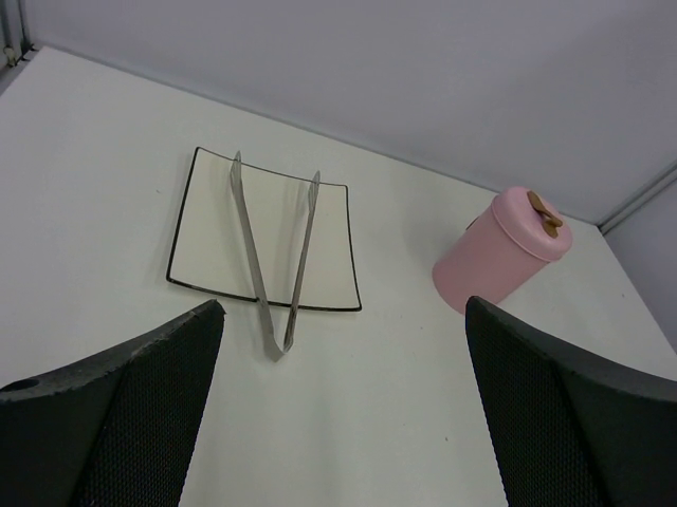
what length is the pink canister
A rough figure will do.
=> 7 inches
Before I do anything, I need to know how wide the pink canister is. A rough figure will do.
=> 4 inches
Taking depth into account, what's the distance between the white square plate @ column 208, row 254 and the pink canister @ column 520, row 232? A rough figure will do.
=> 14 inches
